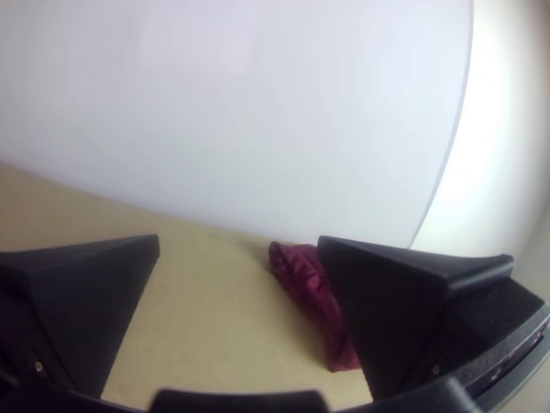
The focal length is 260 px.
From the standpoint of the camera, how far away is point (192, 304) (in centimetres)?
36.0

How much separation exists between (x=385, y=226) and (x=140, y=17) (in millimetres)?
891

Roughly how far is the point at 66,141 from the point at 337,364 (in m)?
0.841

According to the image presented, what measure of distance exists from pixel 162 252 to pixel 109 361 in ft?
1.340

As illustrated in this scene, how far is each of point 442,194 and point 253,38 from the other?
0.719 meters

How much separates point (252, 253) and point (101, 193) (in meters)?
0.493

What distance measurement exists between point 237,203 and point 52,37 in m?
0.751

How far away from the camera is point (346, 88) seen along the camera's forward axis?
575 millimetres

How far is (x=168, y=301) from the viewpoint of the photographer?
34.8 centimetres

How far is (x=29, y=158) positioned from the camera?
57.7 cm

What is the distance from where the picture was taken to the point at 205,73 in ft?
1.766

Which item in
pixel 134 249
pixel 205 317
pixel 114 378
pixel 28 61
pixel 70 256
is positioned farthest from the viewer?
pixel 28 61

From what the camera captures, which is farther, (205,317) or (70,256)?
(205,317)

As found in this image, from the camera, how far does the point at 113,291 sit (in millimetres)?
65

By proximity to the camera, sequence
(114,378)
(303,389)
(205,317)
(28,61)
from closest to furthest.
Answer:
(114,378) → (303,389) → (205,317) → (28,61)

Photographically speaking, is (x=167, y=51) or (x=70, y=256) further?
(x=167, y=51)

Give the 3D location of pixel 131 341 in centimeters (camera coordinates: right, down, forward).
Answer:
(-17.2, 17.8, 26.5)

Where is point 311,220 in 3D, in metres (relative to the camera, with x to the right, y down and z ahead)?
(0.100, 0.040, 0.722)

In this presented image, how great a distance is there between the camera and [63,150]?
0.582 metres

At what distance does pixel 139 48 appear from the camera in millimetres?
491

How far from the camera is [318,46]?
0.527 metres

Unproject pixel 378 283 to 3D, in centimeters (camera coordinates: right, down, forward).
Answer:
(3.2, 2.4, 7.3)

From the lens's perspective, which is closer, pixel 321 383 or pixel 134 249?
pixel 134 249
